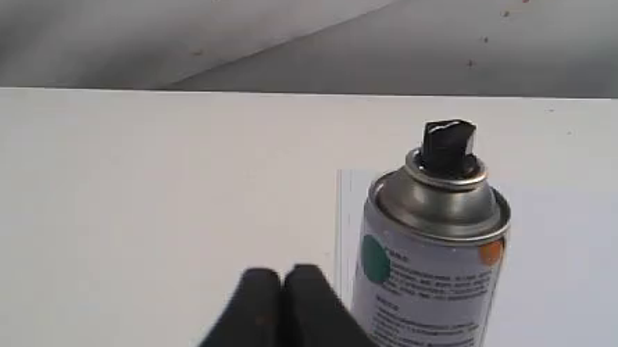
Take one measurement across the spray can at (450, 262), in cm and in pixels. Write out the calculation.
True size ≈ 5.7 cm
Edges: (360, 241), (499, 274)
Apparent size = √((499 − 360)² + (274 − 241)²) = 143 px
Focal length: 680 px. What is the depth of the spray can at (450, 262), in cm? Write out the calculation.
Distance from the camera = focal length × true size ÷ apparent size = 680 × 5.7 ÷ 143 = 27.1 cm
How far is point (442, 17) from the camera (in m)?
0.795
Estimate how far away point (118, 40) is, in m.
0.776
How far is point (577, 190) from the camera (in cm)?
56.6
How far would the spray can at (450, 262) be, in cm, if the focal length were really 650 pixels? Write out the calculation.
Distance from the camera = focal length × true size ÷ apparent size = 650 × 5.7 ÷ 143 = 25.9 cm
